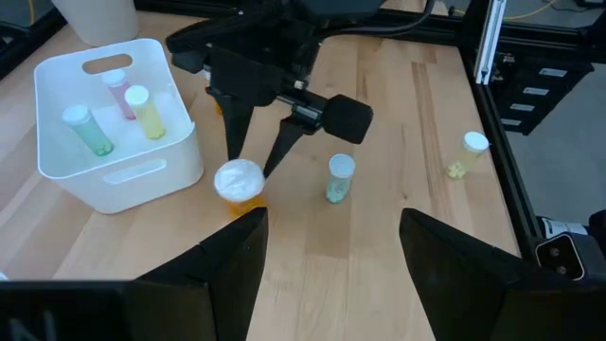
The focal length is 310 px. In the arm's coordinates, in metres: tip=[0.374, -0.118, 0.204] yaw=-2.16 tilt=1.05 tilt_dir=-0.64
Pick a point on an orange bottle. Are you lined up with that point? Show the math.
Orange bottle: pixel (237, 186)
Spot straight below the gripper: below the image
Gap right in the image ≈ -0.062 m
Gap up in the image ≈ 0.118 m
Image right, in the arm's axes = (cos(yaw), sin(yaw)) = (cos(-2.16), sin(-2.16)) = (-0.556, -0.831)
Image up, in the arm's axes = (-sin(yaw), cos(yaw)) = (0.831, -0.556)
Move = gap right × image right + gap up × image up = -0.062 × (-0.556, -0.831) + 0.118 × (0.831, -0.556) = (0.133, -0.014) m
Goal = tip + move = (0.374, -0.118) + (0.133, -0.014) = (0.507, -0.132) m
Distance to move = √(0.133² + (-0.014)²) = 0.134 m
Lined up (within 0.02 m)? 0.134 ≥ 0.02, so no
